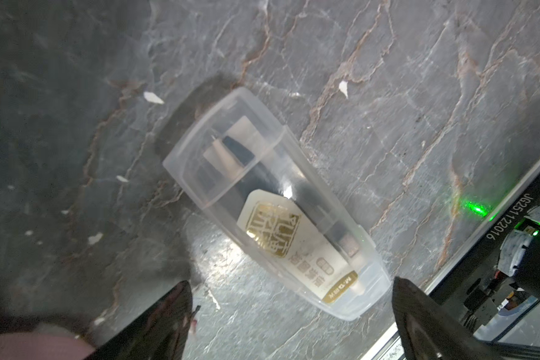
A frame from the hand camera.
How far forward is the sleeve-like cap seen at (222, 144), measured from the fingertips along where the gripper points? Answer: 2.4 centimeters
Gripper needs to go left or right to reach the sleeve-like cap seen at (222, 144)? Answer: left
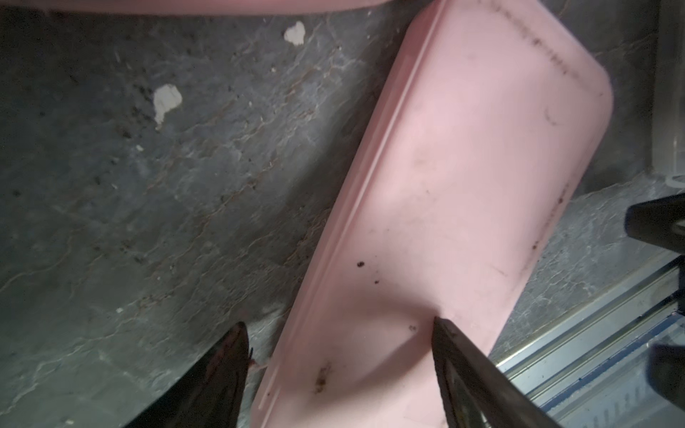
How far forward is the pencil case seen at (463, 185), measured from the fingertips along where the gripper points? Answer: 1.4 centimeters
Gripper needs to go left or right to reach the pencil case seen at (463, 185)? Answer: right
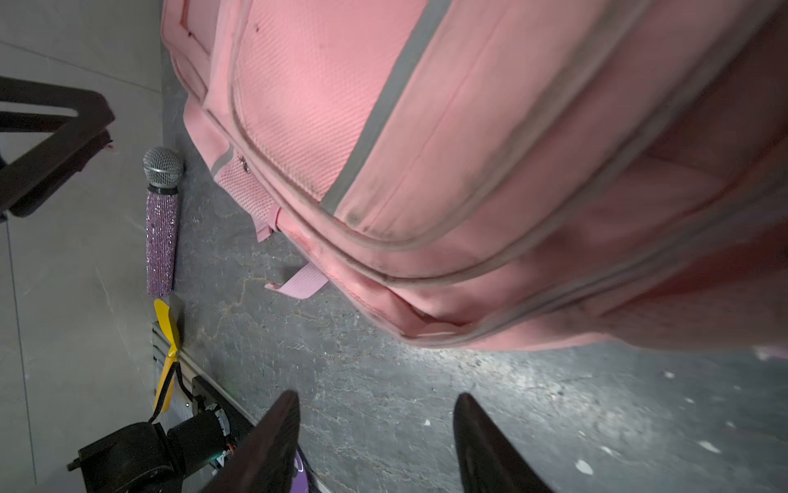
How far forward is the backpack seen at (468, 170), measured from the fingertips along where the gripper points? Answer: 5.0 centimeters
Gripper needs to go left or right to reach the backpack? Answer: right
